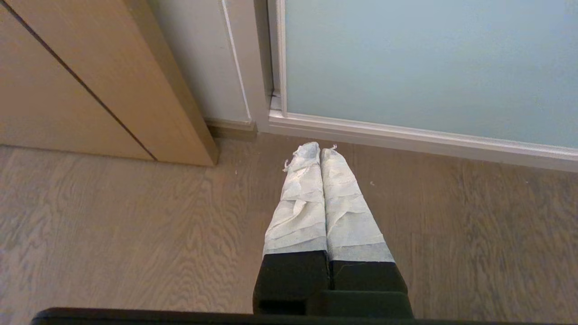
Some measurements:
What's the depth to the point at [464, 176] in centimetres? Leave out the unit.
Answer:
79.4
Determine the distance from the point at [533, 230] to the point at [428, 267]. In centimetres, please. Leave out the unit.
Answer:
29.9
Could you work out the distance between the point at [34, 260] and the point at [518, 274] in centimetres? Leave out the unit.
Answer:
116.4
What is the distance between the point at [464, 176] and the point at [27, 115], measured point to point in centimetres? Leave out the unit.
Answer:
105.9
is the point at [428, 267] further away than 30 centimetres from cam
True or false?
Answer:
True.
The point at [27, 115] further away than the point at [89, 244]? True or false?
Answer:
False.
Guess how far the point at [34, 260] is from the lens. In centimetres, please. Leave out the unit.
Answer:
69.9
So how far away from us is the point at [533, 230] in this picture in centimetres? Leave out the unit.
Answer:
73.5
